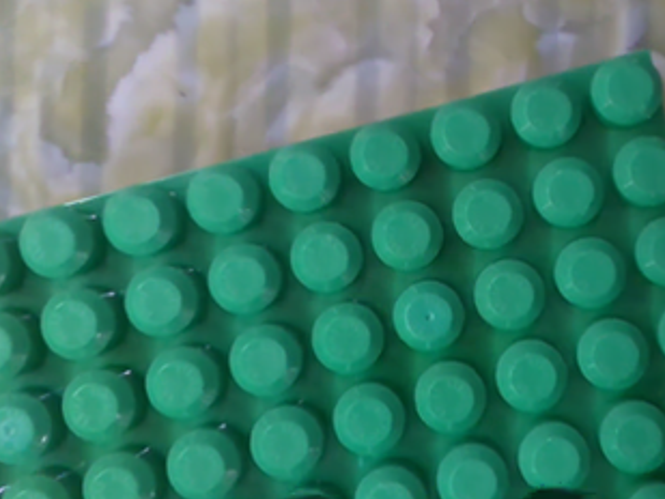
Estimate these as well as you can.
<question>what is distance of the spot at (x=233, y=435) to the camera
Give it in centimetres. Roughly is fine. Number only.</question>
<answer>37</answer>
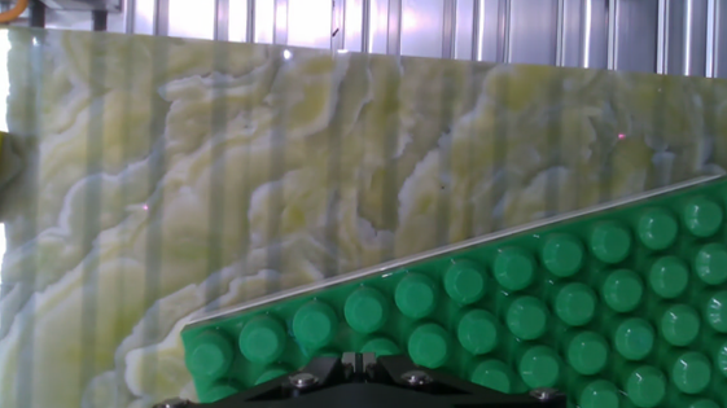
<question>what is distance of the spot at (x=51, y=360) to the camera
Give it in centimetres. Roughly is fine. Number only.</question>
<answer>39</answer>
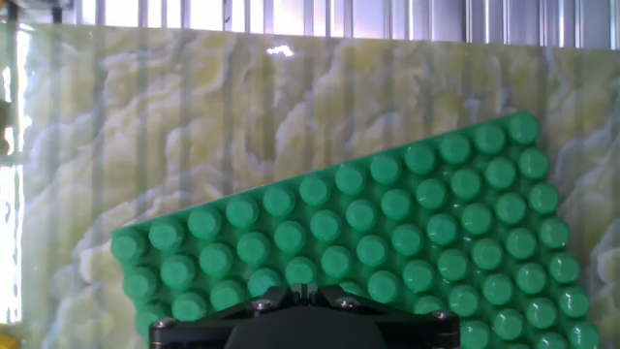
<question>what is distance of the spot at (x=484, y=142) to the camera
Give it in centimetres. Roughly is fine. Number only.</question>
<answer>37</answer>
